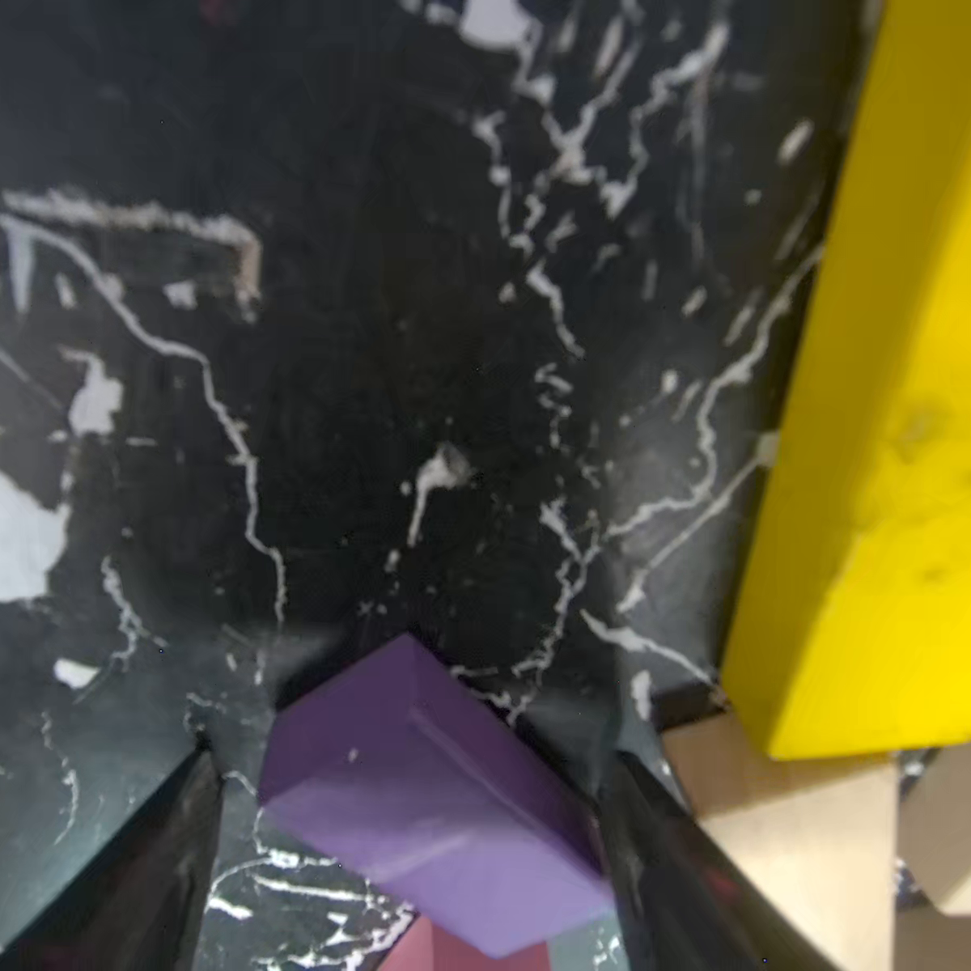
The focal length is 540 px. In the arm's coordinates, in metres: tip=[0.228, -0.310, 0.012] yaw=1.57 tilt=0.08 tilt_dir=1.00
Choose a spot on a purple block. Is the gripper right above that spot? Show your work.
Purple block: at (396, 780)
Where the gripper would land: (417, 783)
Error right in the image ≈ -0.004 m
Error up in the image ≈ 0.018 m
Image right, in the arm's axes = (cos(yaw), sin(yaw)) = (cos(1.57), sin(1.57)) = (0.001, 1.000)
Image up, in the arm's axes = (-sin(yaw), cos(yaw)) = (-1.000, 0.001)
Move = error right × image right + error up × image up = -0.004 × (0.001, 1.000) + 0.018 × (-1.000, 0.001) = (-0.018, -0.004) m
Target = tip + move = (0.228, -0.310) + (-0.018, -0.004) = (0.210, -0.314) m
Distance to move = √((-0.018)² + (-0.004)²) = 0.018 m
Lined up (within 0.02 m)? 0.018 < 0.02, so yes
